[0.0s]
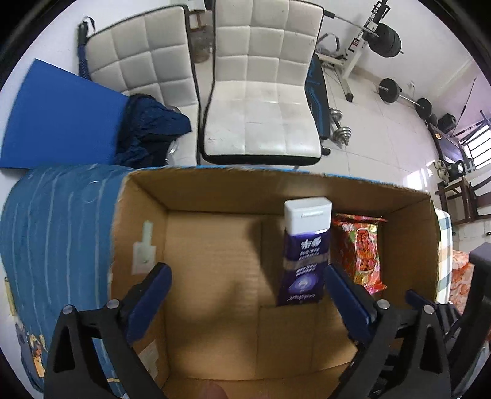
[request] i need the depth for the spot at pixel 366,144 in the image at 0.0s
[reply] 117.0 centimetres
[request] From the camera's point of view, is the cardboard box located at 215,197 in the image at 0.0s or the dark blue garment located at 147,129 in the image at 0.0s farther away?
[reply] the dark blue garment
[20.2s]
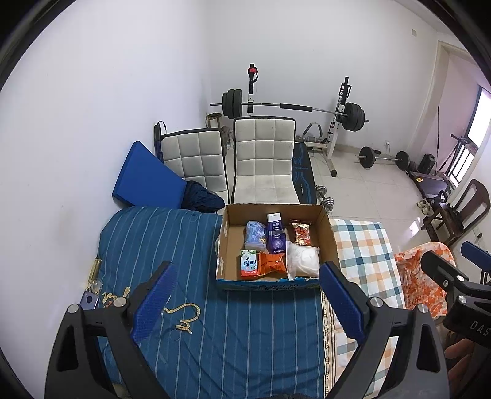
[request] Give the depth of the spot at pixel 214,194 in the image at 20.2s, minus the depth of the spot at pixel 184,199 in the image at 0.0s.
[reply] 102.0 centimetres
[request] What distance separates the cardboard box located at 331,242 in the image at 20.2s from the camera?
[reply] 53.3 centimetres
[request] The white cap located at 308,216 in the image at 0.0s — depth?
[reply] 16.2 centimetres
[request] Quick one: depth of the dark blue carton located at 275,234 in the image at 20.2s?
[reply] 61.3 centimetres
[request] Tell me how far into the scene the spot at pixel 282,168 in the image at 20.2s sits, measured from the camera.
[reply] 129.7 centimetres
